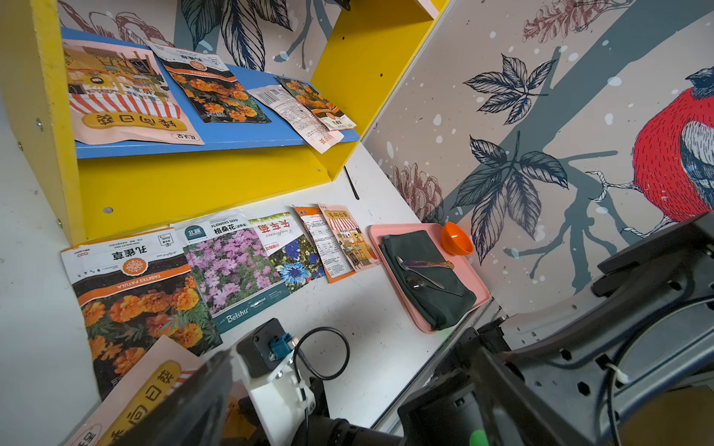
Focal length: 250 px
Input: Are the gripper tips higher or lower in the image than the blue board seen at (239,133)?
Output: lower
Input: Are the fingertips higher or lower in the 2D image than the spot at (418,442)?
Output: higher
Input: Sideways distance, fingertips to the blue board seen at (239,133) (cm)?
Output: left 16.2 cm
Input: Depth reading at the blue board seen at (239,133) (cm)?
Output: 36.0 cm
